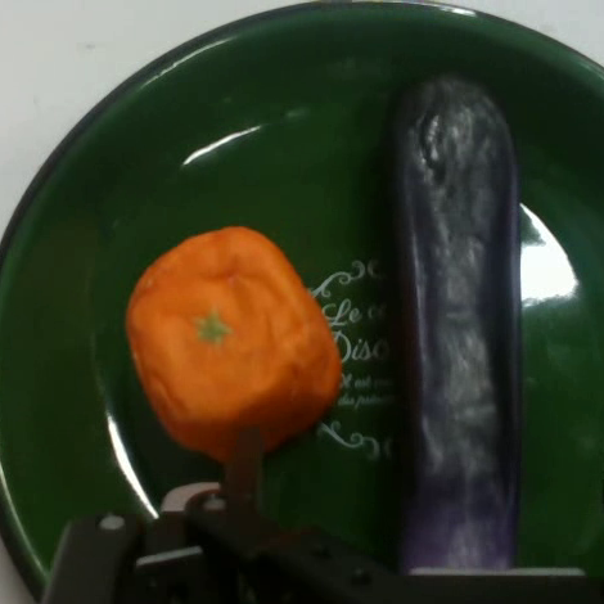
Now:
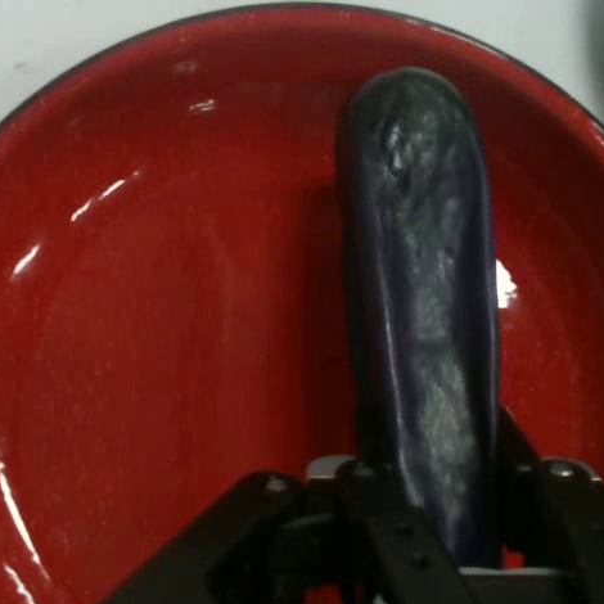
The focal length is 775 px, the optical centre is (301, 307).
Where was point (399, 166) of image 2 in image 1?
moved
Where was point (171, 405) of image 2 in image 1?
out of view
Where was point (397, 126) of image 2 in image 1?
moved
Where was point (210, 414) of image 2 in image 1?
out of view
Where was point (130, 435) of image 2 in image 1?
out of view
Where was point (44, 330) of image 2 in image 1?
out of view
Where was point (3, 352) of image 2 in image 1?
out of view
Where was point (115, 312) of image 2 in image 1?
out of view
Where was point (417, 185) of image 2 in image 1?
moved
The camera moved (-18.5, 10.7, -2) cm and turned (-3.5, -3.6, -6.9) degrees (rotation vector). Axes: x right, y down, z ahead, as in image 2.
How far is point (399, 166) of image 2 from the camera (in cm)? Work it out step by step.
Same point in image 1: it moved, so can't triangulate
Depth by eye: about 16.8 cm
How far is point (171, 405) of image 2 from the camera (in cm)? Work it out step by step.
Same point in image 1: out of view, so can't triangulate
Depth by eye: about 25.3 cm
